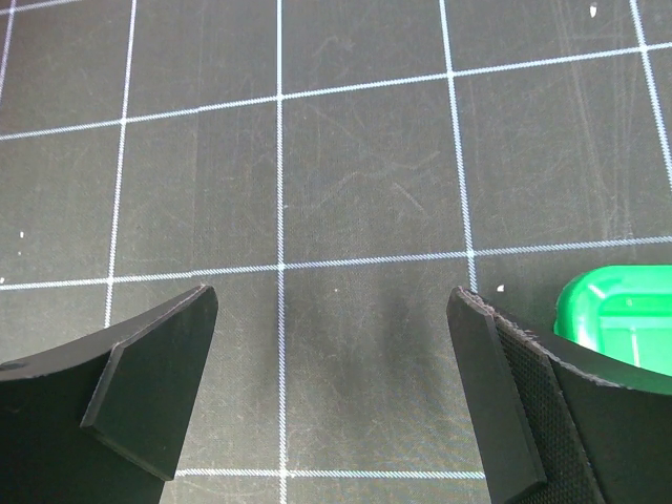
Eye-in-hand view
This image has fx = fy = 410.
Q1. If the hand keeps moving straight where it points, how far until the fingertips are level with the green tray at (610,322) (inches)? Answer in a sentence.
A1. Looking down the gripper's axis, the fingertips are behind the green tray at (610,322) by 0.7 inches.

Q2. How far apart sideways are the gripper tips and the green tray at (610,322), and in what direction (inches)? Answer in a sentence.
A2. To line the gripper up with the green tray at (610,322), it needs to move 5.2 inches right.

